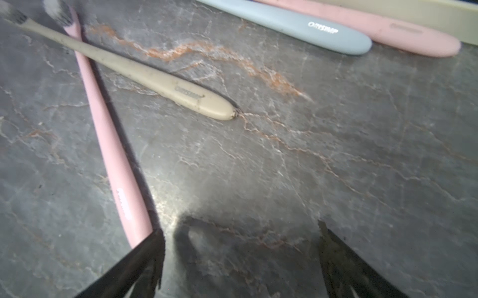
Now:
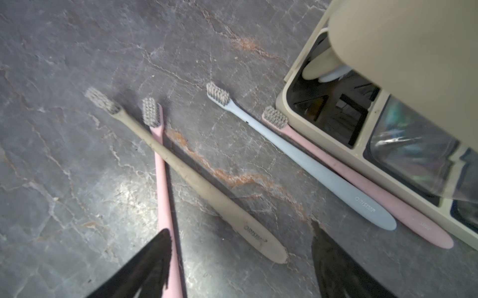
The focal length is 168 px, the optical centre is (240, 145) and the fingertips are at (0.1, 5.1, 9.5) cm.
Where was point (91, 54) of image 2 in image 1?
out of view
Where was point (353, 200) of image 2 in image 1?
[307, 27]
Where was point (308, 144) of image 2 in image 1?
out of view
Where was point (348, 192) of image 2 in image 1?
[299, 22]
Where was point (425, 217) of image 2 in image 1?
[410, 23]
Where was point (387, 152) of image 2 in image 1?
out of view
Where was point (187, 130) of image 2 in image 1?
[114, 21]
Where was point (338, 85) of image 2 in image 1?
out of view
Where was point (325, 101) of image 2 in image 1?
out of view
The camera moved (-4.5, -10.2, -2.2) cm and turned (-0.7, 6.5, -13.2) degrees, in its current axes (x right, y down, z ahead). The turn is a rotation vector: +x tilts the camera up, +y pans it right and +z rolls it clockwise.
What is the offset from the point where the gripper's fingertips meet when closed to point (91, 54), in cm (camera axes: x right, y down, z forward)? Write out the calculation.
Match in image 1: out of view, so can't triangulate
Depth ≈ 14.3 cm
Right of the camera ≈ -12.7 cm
Down from the camera ≈ -7.2 cm
Offset = (right, down, depth) - fingertips = (-12.7, -7.2, 14.3) - (0.1, 5.1, 9.5) = (-12.8, -12.3, 4.8) cm
If I closed now, would that point be between the fingertips? no
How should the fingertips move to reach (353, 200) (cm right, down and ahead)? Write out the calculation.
Match in image 1: (307, 27)
Lens distortion: small
Without the rotation = (307, 27) rotated by (0.7, -6.5, 13.2) degrees = (310, 45)
Shift in y = 45 - 200 = -155 px
Pixels from centre = 45 - 145 = -100 px
Depth = (focal length * move down - pixels from centre * move ahead) / shift = (168 * (-10.2) - (-100) * (-2.2)) / (-155) = (-1713.6 - 220) / (-155) = -1933.6 / (-155) = 12.5 cm
Right of the camera ≈ 8.5 cm
Down from the camera ≈ 3.8 cm
Offset = (right, down, depth) - fingertips = (8.5, 3.8, 12.5) - (0.1, 5.1, 9.5) = (8.4, -1.3, 3.0) cm
If I closed now, would that point be between the fingertips? no
